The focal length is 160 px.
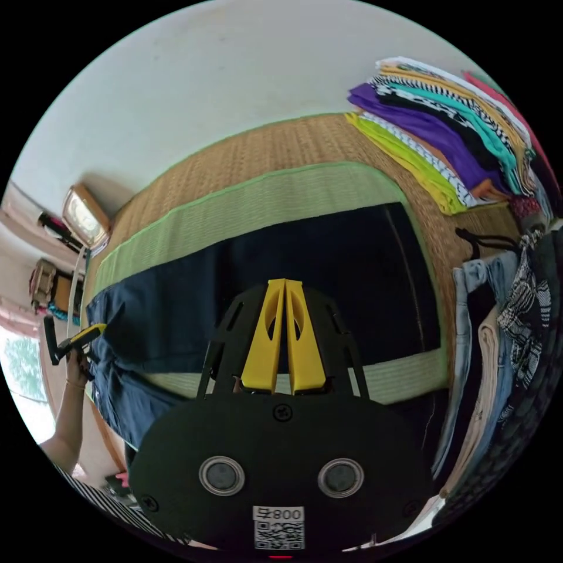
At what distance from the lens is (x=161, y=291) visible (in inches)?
10.40

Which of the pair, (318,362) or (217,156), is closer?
(318,362)

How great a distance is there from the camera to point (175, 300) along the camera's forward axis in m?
0.250

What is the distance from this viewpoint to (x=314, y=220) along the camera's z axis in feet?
0.721

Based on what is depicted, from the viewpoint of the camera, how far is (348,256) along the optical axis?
19.7 cm

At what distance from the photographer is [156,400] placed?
21.3cm

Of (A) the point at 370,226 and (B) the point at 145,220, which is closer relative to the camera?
(A) the point at 370,226

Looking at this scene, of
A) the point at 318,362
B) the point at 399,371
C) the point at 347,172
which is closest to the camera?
the point at 318,362

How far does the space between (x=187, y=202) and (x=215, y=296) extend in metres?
0.247

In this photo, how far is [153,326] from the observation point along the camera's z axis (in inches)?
9.93

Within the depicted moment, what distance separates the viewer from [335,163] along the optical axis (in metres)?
0.241

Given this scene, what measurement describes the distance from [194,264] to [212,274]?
0.046 m

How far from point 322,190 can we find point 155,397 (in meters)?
0.476

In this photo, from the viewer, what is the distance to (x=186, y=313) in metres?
0.238

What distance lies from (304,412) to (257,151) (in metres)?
0.433

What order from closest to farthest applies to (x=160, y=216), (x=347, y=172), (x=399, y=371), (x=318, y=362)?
(x=318, y=362) < (x=399, y=371) < (x=347, y=172) < (x=160, y=216)

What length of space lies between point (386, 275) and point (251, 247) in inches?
7.37

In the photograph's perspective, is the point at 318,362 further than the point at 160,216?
No

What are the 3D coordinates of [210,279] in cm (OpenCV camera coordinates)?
(-11.0, -1.3, 23.9)

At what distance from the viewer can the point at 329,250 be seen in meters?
0.205

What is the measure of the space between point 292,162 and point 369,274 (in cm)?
25.3

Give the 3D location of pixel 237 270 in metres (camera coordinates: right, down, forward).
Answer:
(-0.065, -0.024, 0.230)

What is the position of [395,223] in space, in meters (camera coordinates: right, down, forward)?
(0.159, -0.090, 0.191)
